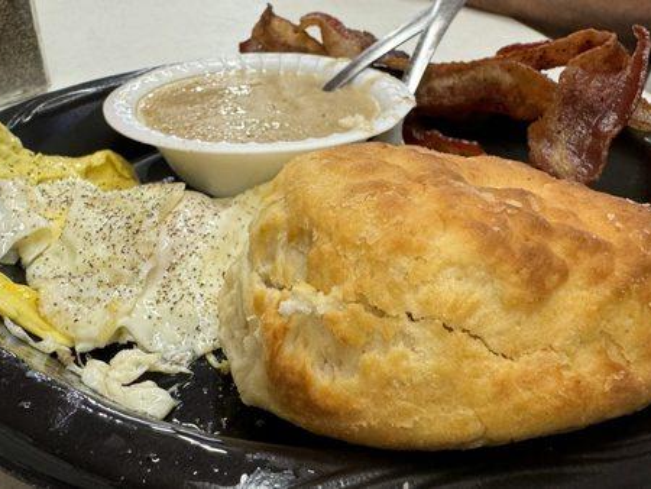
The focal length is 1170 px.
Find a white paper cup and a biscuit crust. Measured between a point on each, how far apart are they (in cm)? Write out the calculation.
White paper cup: pixel (246, 158), depth ≈ 36.2 cm
Biscuit crust: pixel (454, 300), depth ≈ 26.7 cm
Gap across the image ≈ 6.6 cm
Depth gap = 36.2 - 26.7 = 9.5 cm
Straight-line distance = sqrt(gap across the image^2 + depth gap^2) = sqrt(6.6^2 + 9.5^2) = 11.6 cm
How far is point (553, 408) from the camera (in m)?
0.264
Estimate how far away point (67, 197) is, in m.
0.362
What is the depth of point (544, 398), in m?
0.264
